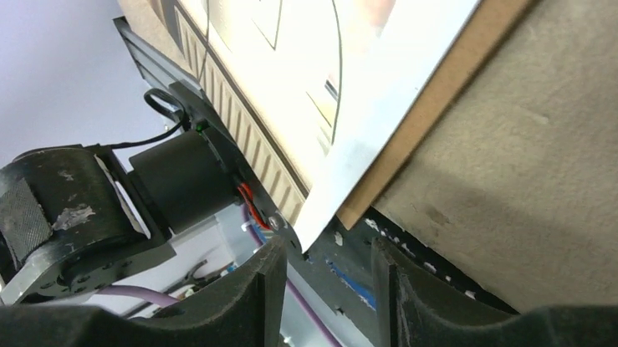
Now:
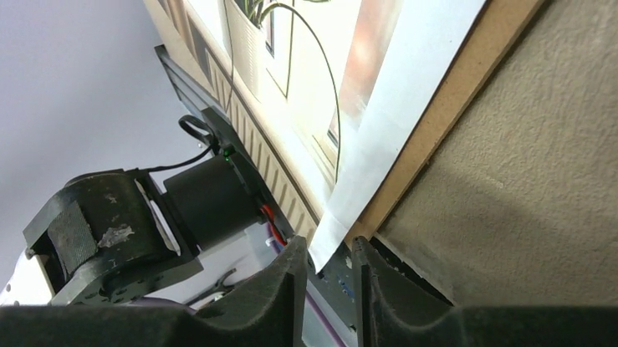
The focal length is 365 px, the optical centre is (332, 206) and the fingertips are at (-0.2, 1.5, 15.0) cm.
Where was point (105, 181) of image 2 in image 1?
[59, 157]
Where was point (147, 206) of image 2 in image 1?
[110, 184]
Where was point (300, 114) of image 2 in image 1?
[290, 65]
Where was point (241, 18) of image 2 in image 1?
out of view
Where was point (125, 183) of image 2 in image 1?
[84, 159]
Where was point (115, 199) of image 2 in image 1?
[72, 176]
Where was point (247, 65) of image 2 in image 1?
[226, 16]
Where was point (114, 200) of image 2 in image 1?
[70, 177]
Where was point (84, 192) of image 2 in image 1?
[34, 169]
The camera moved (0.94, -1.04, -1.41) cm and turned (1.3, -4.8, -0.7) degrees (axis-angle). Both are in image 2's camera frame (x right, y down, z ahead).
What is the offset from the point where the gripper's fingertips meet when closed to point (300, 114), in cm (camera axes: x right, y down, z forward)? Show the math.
Same point in image 1: (290, 65)
Lens distortion: small
Without the rotation = (290, 65) rotated by (-1.3, 4.8, 0.7) degrees = (323, 75)
Disparity in y = 75 - 114 = -39 px
Pixels from centre = 75 - 206 = -131 px
Depth = (focal length * move down - pixels from centre * move ahead) / disparity = (365 * (-1.04) - (-131) * (-1.41)) / (-39) = (-379.6 - 184.71) / (-39) = -564.31 / (-39) = 14.5 cm
Right of the camera = (x - centre x) * depth / focal length = (300 - 332) * 14.5 / 365 = -1.3 cm
Down from the camera = (y - centre y) * depth / focal length = (114 - 206) * 14.5 / 365 = -3.7 cm
Offset = (right, down, depth) - fingertips = (-1.3, -3.7, 14.5) - (-0.2, 1.5, 15.0) = (-1.1, -5.2, -0.5) cm
If I closed now, would that point be between the fingertips? no
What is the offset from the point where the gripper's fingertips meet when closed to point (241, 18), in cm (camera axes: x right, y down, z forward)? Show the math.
Same point in image 1: out of view, so can't triangulate
Depth: about 15.2 cm
Right of the camera = (x - centre x) * depth / focal length = (241 - 332) * 15.2 / 365 = -3.8 cm
Down from the camera = (y - centre y) * depth / focal length = (18 - 206) * 15.2 / 365 = -7.8 cm
Offset = (right, down, depth) - fingertips = (-3.8, -7.8, 15.2) - (-0.2, 1.5, 15.0) = (-3.6, -9.3, 0.2) cm
If I closed now, would that point be between the fingertips? no
